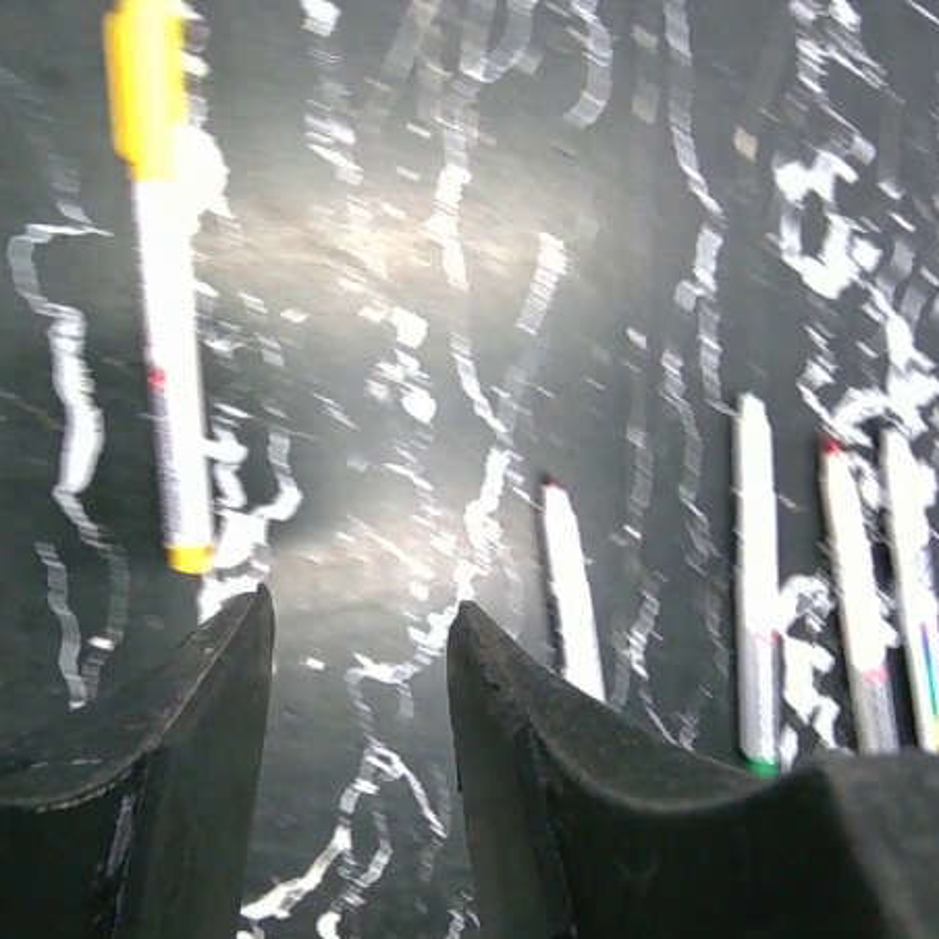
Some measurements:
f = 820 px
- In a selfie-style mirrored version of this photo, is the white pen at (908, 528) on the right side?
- No
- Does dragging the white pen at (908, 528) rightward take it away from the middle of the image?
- Yes
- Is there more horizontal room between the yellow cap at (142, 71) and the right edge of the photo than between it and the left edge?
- Yes
